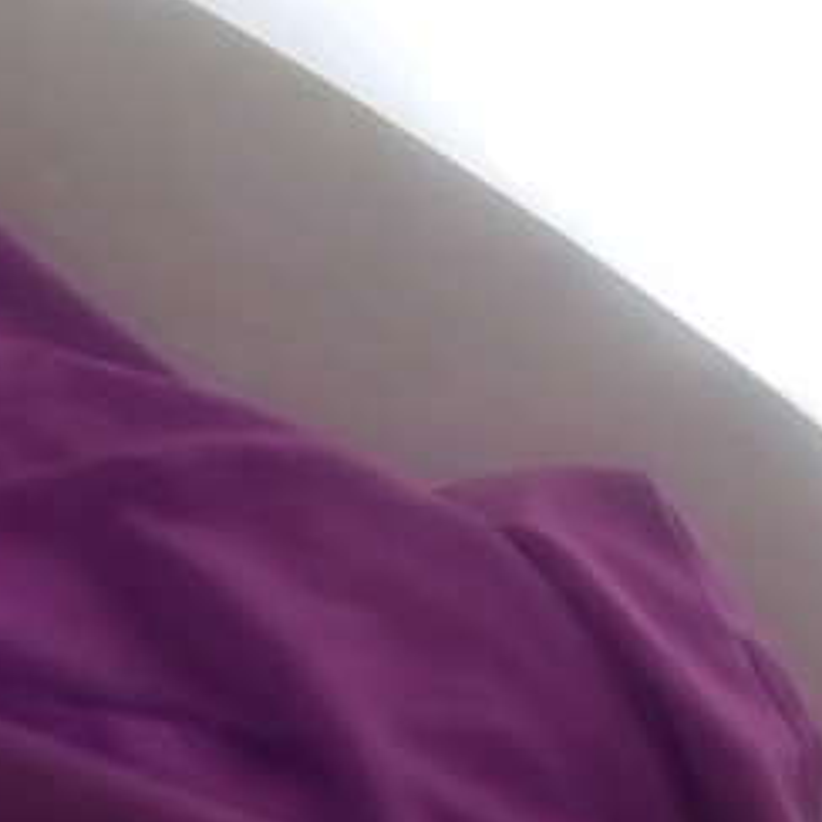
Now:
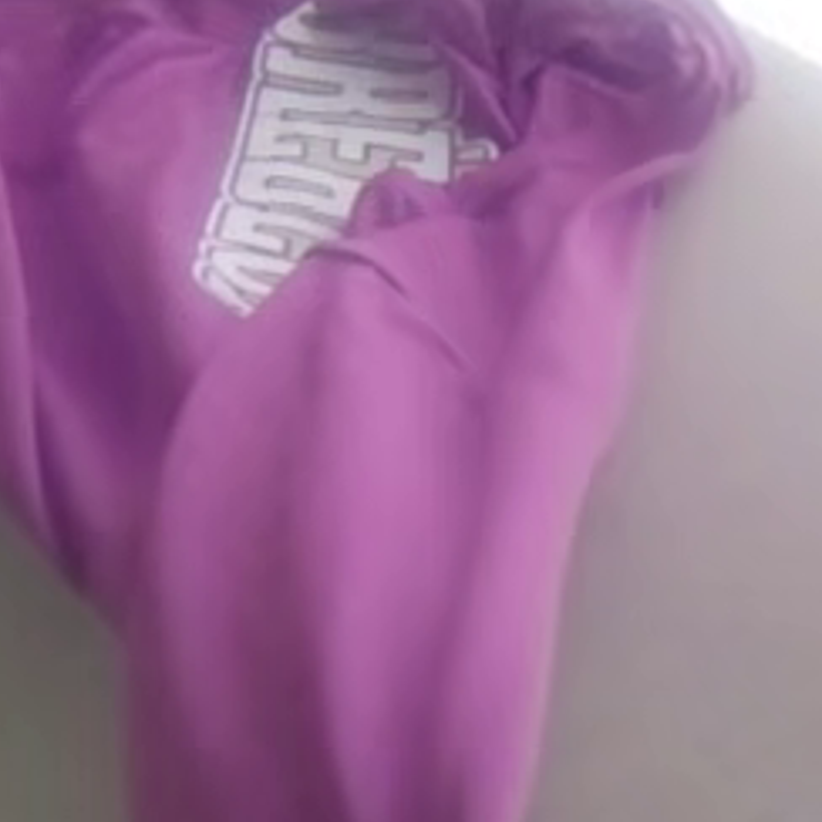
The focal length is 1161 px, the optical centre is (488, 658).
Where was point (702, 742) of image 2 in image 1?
out of view
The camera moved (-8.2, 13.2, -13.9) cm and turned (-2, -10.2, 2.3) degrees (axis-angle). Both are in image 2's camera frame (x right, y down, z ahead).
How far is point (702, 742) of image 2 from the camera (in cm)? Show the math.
In image 1: out of view, so can't triangulate
Estimated depth ≈ 34.7 cm
